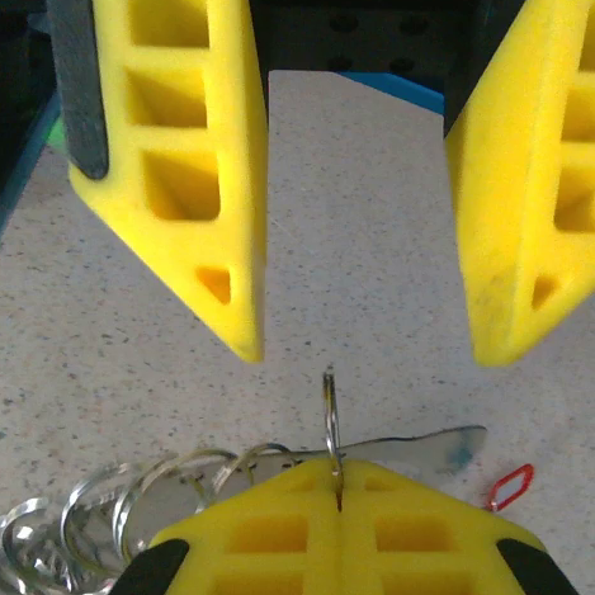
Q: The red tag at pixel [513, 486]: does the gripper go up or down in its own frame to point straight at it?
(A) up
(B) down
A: B
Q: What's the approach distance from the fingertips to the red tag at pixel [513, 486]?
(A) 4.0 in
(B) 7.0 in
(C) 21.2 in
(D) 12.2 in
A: B
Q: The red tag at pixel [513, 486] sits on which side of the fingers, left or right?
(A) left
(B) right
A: B
